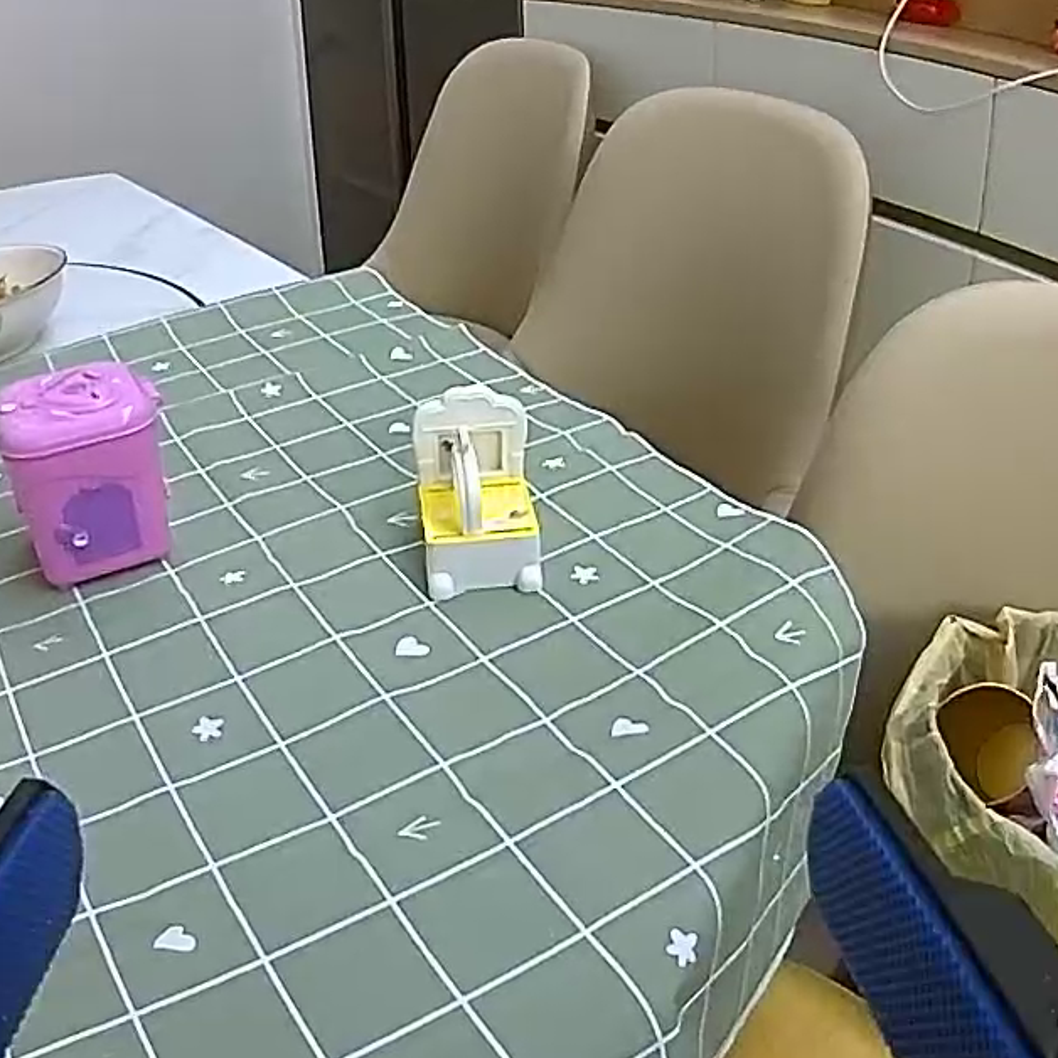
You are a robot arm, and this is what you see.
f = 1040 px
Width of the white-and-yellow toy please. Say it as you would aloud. six centimetres
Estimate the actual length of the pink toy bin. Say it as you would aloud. eleven centimetres
